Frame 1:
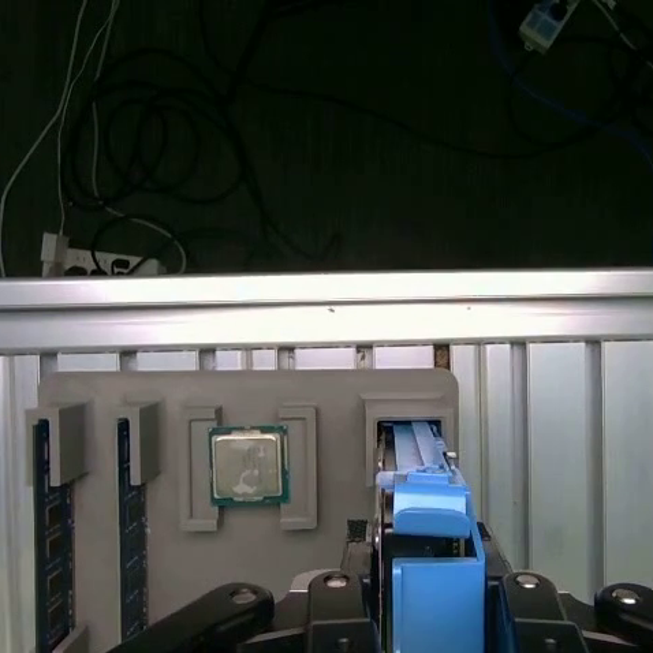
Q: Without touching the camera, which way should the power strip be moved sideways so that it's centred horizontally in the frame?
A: right
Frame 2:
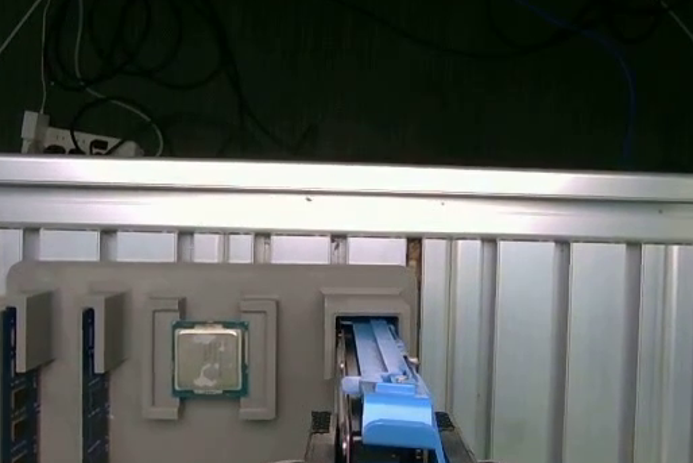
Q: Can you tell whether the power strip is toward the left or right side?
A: left
